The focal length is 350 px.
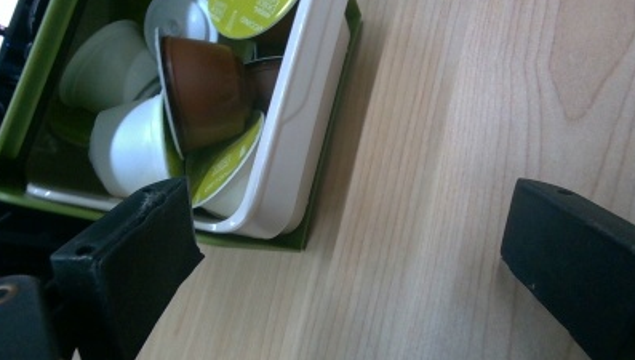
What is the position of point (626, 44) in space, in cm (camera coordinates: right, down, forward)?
(9.6, -4.2, 10.8)

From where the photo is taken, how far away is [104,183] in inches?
5.44

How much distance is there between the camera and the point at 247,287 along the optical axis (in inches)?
8.38

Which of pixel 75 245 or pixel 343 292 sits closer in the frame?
pixel 75 245

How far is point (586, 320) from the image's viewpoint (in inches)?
2.76

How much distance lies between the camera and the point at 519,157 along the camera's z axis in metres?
0.12

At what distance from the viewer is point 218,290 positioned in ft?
0.77

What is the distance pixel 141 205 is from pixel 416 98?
0.13 meters

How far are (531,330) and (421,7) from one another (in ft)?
0.49

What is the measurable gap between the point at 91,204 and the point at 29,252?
153.1cm

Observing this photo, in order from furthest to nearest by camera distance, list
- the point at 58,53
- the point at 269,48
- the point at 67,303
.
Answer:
1. the point at 269,48
2. the point at 58,53
3. the point at 67,303

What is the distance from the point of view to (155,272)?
77mm

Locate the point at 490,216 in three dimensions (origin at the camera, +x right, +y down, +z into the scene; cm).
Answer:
(6.1, 1.3, 12.3)

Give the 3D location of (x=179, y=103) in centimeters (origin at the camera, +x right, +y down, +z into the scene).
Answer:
(-5.1, -2.8, 12.7)

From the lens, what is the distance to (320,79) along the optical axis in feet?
0.45

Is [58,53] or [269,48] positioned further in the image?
[269,48]

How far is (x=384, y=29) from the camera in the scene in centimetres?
18.8

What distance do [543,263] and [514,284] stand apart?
0.04 m

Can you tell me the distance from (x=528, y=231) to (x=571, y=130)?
50mm

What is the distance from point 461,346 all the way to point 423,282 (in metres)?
0.03

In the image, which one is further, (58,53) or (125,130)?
(125,130)

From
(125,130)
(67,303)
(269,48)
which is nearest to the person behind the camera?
(67,303)

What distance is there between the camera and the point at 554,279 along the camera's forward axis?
78mm
